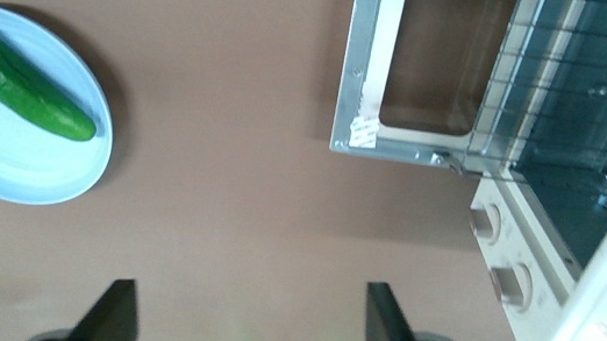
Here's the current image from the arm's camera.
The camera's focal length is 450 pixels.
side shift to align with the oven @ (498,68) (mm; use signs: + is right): 187
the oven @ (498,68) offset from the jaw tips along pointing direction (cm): 23.7
